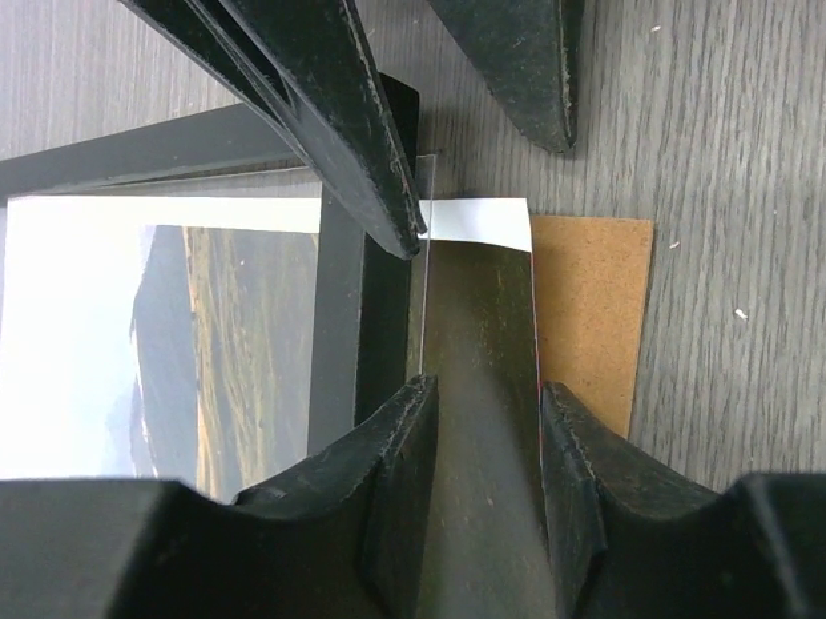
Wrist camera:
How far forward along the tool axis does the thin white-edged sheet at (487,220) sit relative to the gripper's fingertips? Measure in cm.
about 4.9 centimetres
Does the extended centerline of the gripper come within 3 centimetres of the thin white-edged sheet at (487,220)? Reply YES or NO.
YES
